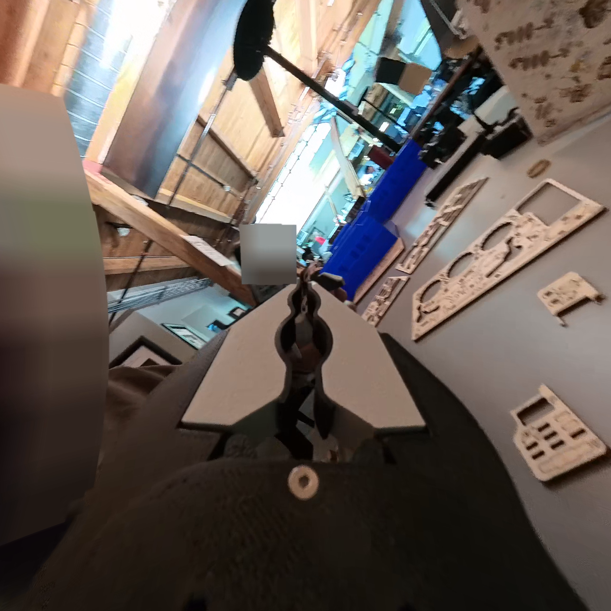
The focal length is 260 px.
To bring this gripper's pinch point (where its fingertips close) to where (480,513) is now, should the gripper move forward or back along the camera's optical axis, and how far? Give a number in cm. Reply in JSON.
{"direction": "back", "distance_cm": 10.4}

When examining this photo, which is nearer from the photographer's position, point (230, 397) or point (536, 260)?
point (230, 397)

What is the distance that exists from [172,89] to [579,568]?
123.18 inches

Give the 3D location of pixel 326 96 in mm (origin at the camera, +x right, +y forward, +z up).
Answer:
(125, 1531, 1250)

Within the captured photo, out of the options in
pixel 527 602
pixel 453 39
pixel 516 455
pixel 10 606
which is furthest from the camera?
pixel 453 39

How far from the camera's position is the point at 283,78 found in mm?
4773

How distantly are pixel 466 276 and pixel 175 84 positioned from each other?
297.8 cm

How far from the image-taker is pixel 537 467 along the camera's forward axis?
0.368 feet

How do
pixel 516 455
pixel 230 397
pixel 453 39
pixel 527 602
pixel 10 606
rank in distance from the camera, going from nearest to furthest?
pixel 527 602, pixel 230 397, pixel 516 455, pixel 10 606, pixel 453 39

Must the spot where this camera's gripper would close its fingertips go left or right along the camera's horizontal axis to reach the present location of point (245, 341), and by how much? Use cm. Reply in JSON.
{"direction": "left", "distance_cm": 2.1}

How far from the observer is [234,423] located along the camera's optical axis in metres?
0.06

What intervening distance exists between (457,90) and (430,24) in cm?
245.1

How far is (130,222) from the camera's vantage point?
2162 millimetres

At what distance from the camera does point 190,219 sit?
15.781 ft

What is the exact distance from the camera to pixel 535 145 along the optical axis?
0.955 ft

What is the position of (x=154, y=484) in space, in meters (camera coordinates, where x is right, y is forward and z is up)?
(-0.031, 0.053, -0.037)

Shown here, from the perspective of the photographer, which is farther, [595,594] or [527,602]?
[595,594]

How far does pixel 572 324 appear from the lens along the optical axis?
138 mm

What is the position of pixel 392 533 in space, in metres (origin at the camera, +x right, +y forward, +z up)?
(0.015, 0.043, -0.039)

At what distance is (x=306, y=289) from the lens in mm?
127

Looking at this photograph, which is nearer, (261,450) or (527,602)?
(527,602)

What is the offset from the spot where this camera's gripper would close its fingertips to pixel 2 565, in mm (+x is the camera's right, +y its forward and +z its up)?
(-213, 28, -197)

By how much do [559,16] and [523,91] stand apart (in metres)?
0.05

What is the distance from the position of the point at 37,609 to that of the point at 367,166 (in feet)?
18.74

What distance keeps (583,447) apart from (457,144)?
745 mm

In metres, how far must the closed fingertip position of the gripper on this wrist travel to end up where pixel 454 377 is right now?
0.14

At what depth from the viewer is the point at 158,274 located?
4.79 metres
